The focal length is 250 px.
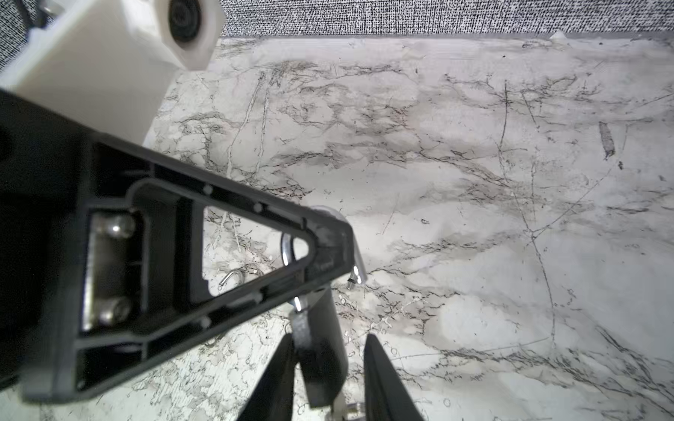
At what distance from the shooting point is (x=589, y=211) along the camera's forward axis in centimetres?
25.1

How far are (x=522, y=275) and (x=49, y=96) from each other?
323 millimetres

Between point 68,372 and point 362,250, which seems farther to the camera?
point 362,250

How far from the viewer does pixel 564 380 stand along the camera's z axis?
0.209m

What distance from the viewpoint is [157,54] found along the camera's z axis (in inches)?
3.63

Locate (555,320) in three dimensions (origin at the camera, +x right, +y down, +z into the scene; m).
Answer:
(0.189, 0.088, 0.225)

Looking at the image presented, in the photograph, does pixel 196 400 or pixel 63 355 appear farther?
pixel 196 400

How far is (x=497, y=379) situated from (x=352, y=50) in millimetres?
447

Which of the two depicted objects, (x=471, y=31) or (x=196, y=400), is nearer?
(x=196, y=400)

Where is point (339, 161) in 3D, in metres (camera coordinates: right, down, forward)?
(0.002, -0.062, 0.338)

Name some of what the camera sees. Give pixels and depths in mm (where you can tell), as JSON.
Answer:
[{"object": "hanging black padlock", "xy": [322, 359], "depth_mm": 86}, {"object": "key", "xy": [338, 412]}]

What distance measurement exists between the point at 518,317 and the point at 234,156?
1.289 ft

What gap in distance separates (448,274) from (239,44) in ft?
1.790

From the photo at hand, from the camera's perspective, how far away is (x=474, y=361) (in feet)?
0.741

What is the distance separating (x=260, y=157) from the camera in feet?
1.222

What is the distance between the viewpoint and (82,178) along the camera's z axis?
64mm

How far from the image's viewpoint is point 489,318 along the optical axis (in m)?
0.235

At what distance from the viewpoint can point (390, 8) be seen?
410 millimetres
